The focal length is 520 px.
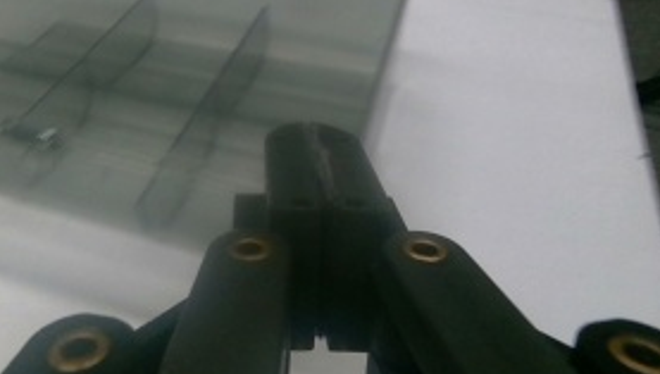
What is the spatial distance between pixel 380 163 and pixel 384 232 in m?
0.131

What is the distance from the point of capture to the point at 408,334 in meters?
0.066

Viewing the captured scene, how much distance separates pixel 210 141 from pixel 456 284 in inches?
6.34

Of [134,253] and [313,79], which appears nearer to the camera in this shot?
[134,253]

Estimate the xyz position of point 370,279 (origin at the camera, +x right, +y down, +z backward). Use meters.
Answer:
(0.006, 0.014, -0.080)

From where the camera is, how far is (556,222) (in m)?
0.197

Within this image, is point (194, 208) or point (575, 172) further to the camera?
point (575, 172)

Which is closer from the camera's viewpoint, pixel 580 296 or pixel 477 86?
pixel 580 296

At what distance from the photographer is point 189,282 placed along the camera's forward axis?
0.168 metres

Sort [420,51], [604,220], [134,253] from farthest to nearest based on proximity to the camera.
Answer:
[420,51] → [604,220] → [134,253]

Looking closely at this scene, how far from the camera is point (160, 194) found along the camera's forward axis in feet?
0.627

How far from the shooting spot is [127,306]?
0.160 m

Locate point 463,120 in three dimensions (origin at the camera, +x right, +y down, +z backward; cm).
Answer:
(5.6, -2.9, -22.9)

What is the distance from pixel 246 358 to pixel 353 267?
0.029 m

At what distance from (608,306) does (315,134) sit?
4.94 inches

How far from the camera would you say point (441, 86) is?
24.3cm

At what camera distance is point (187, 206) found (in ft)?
0.620

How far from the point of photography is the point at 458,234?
0.614 feet

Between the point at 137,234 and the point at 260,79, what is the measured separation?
9.7cm

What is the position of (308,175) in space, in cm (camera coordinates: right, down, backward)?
(-0.4, -0.2, -8.8)

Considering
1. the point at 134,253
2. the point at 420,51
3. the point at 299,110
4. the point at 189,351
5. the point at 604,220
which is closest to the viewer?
the point at 189,351

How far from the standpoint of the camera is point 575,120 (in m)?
0.234

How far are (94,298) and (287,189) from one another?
4.31 inches
